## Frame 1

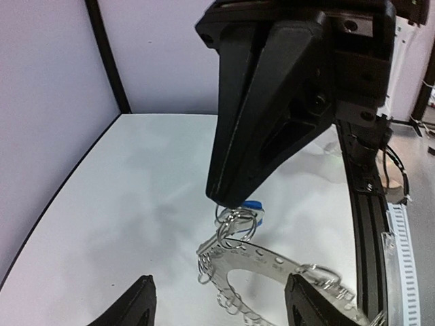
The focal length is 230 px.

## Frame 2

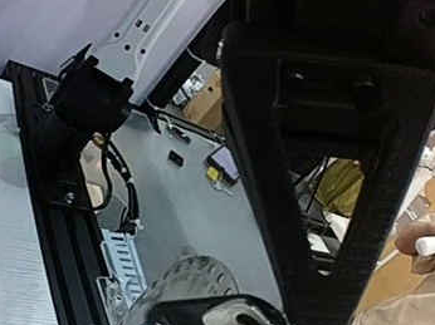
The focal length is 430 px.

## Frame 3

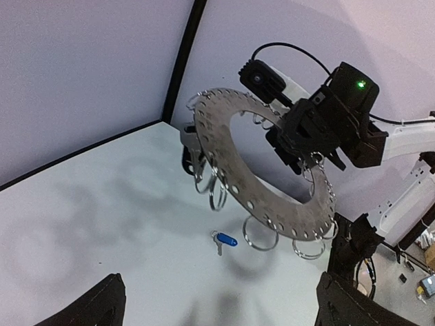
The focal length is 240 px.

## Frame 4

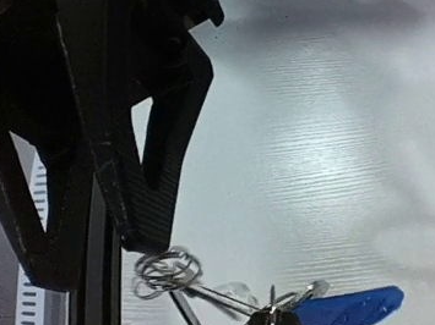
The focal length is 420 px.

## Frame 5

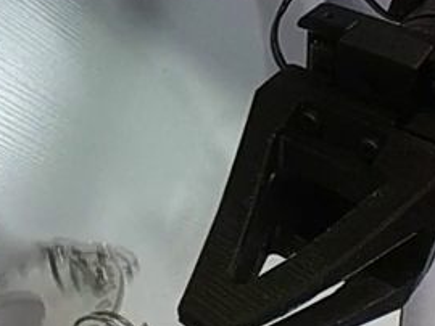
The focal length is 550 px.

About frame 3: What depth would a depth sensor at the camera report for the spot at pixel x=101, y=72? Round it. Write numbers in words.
twenty-one inches

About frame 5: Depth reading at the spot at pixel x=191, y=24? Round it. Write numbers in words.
twenty-one inches

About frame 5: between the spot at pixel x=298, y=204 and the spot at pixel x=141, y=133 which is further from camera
the spot at pixel x=141, y=133

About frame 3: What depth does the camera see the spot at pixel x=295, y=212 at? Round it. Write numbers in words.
six inches

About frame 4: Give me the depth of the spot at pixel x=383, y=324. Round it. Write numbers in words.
fourteen inches

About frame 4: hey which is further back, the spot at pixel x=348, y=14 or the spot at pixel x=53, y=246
the spot at pixel x=348, y=14

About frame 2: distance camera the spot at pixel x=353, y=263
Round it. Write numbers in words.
four inches

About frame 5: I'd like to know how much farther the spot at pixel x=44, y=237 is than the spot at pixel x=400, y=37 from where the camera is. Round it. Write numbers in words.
nine inches

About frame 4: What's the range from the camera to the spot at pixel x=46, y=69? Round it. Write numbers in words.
five inches

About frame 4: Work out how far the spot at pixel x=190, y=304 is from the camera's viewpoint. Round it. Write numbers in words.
sixteen inches

